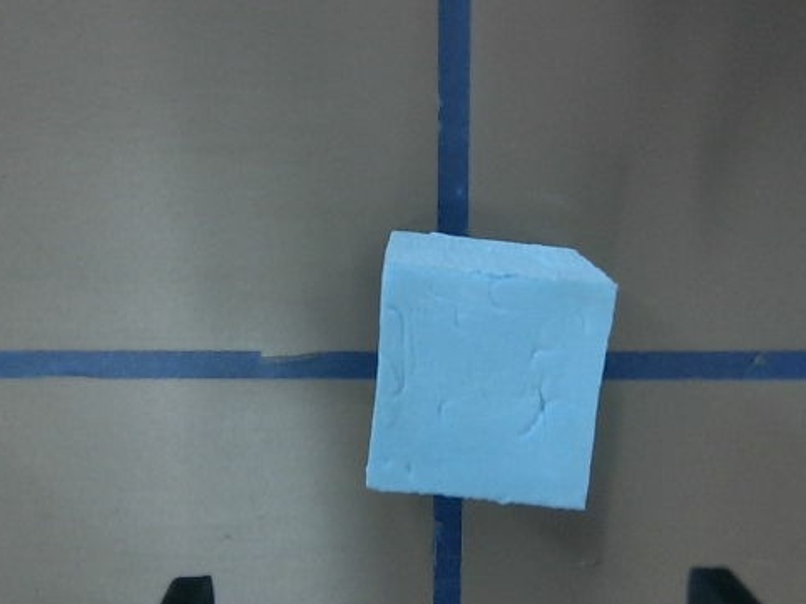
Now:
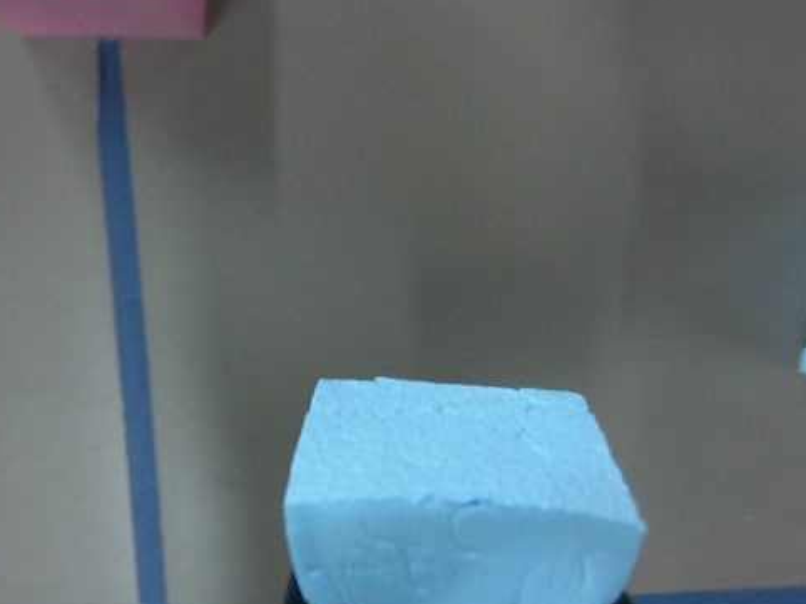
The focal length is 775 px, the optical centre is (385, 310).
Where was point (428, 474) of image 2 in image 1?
moved
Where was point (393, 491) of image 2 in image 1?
moved
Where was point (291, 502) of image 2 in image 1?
moved
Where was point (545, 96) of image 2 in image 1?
out of view
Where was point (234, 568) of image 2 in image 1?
hidden
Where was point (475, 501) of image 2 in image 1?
moved
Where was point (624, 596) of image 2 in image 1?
on the gripper
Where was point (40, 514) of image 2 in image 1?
[334, 223]
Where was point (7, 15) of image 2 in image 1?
out of view
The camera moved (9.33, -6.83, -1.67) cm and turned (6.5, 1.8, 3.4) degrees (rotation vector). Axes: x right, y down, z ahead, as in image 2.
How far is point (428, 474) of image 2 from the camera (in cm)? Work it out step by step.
In image 1: it moved, so can't triangulate
Estimated depth ~ 13.9 cm
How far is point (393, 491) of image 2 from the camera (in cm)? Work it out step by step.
In image 1: it moved, so can't triangulate
Estimated depth ~ 13.3 cm
